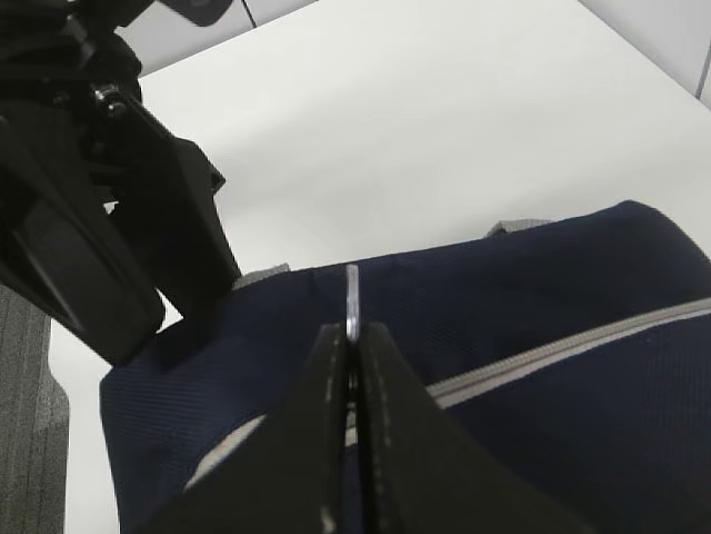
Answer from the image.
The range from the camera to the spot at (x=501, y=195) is 46.6 centimeters.
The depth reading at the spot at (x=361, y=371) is 9.7 centimeters.
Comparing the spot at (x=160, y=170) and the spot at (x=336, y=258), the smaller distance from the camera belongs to the spot at (x=160, y=170).
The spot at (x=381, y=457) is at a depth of 7.1 centimeters.
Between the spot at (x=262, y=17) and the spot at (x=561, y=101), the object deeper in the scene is the spot at (x=262, y=17).
